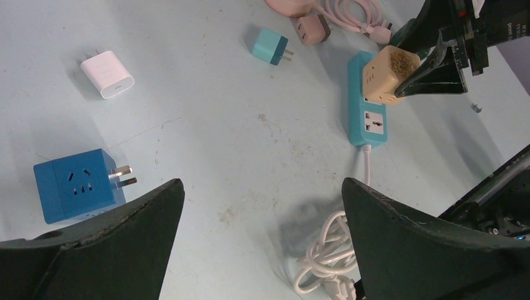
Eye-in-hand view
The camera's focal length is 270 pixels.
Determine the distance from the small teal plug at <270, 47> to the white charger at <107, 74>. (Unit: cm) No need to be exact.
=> The straight-line distance between the small teal plug at <270, 47> and the white charger at <107, 74> is 22 cm.
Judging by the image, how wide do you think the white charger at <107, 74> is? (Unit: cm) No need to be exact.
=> The real width of the white charger at <107, 74> is roughly 4 cm.
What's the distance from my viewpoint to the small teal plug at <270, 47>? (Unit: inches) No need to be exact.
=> The distance from the camera to the small teal plug at <270, 47> is 16 in.
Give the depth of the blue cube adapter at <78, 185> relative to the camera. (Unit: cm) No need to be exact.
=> The distance between the lens and the blue cube adapter at <78, 185> is 25 cm.
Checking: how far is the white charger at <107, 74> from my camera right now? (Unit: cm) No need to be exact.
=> Measured from the camera, the white charger at <107, 74> is 32 cm away.
